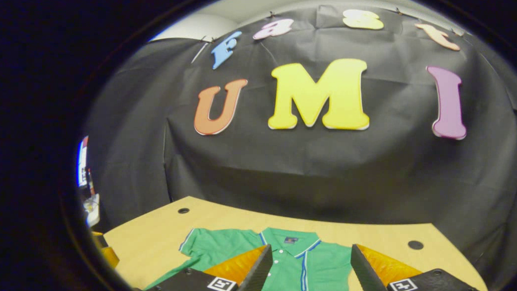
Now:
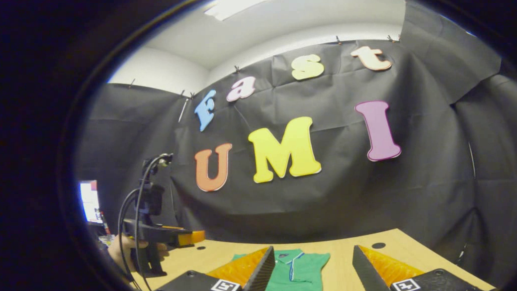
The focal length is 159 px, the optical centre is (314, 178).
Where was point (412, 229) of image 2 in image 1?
[449, 228]
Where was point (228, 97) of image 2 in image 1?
[255, 36]
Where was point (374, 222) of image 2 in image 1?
[411, 211]
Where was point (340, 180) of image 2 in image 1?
[391, 147]
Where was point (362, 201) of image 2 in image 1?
[409, 181]
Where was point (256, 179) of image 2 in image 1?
[271, 123]
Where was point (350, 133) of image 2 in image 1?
[415, 93]
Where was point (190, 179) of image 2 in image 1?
[187, 119]
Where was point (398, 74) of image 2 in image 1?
[468, 58]
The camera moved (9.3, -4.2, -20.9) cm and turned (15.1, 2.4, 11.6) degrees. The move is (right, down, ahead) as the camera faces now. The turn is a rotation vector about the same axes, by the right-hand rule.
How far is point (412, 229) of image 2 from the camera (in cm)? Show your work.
In image 1: (449, 228)
Lens distortion: too large to triangulate
Depth by eye ≈ 61.4 cm
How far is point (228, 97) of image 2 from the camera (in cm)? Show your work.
In image 1: (255, 36)
Lens distortion: too large to triangulate
Depth by eye ≈ 86.6 cm
